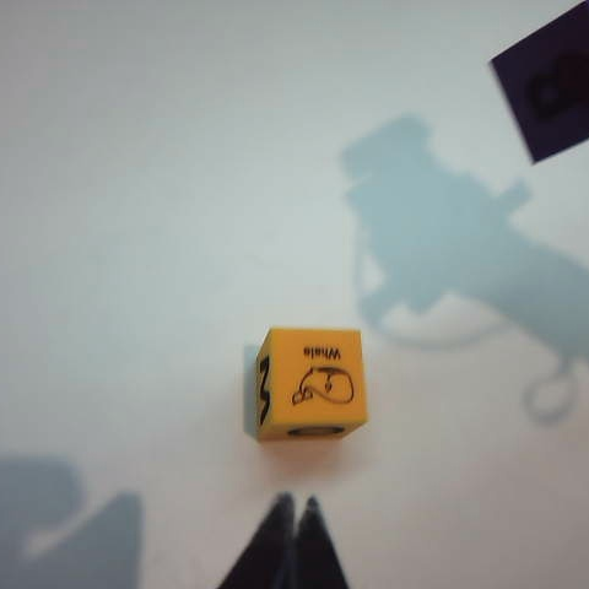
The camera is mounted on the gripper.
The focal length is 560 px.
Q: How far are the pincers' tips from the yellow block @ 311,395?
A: 193 millimetres
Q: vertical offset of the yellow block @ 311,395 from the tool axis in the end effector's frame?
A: 105 millimetres down
